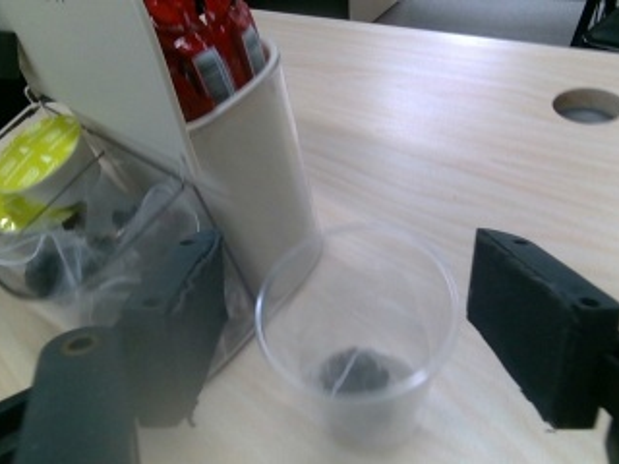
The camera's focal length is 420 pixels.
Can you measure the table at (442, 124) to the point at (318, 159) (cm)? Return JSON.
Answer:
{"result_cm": 10.7}
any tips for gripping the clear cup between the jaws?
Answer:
Squeeze lightly, thin walls may deform.
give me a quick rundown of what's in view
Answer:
A clear, empty-looking cup with a dark patch at its base stands on a light wood-look table between two dark gripper jaws. To the left is a caddy with a tall white holder full of packets and a see-through section holding assorted items. The table has a round hole near the far right.
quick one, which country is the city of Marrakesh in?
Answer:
Marrakesh is in Morocco.
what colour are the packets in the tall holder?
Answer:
Red
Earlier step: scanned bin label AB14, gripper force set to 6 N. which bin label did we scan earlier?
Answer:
The scanned bin label was AB14.
